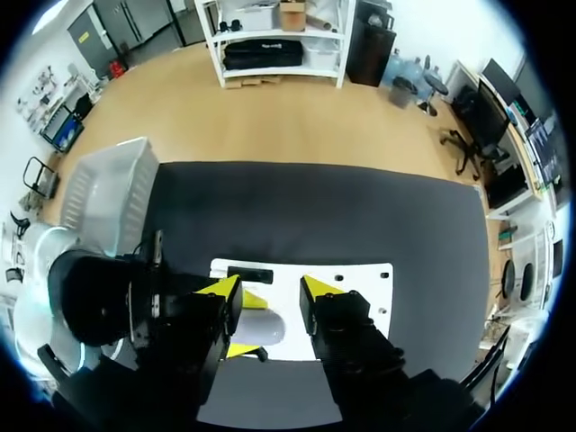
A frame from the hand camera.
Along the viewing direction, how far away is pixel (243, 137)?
131.4 centimetres.

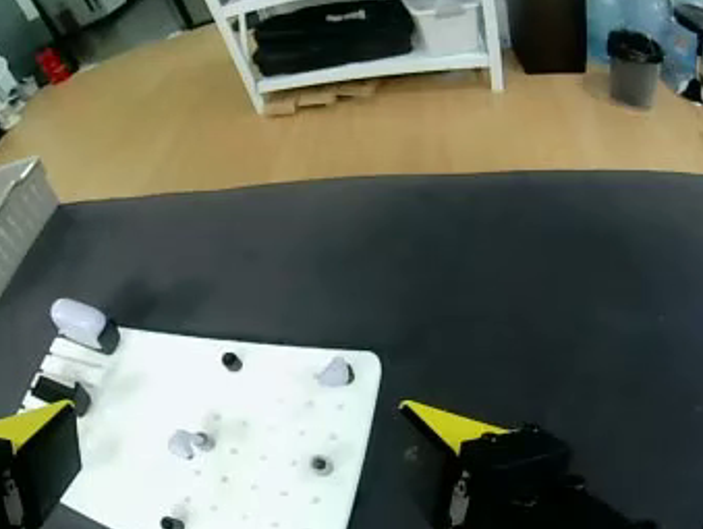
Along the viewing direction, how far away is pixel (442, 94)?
182.6 centimetres.

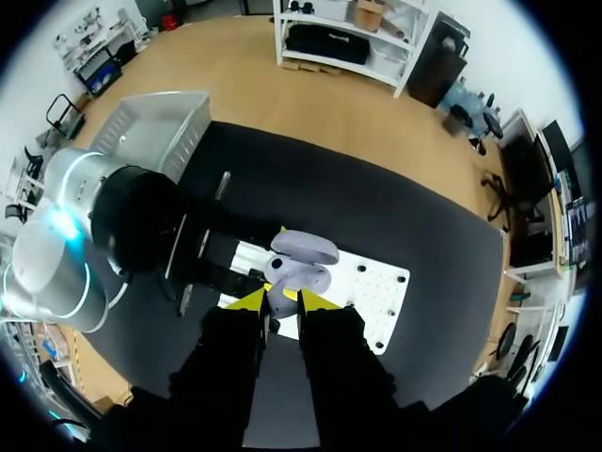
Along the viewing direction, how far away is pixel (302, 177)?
35.1 centimetres.

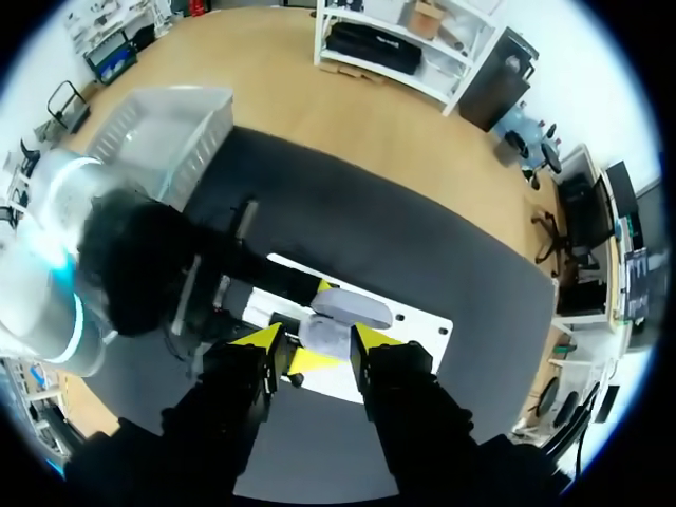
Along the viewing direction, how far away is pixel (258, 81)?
132.0 centimetres.

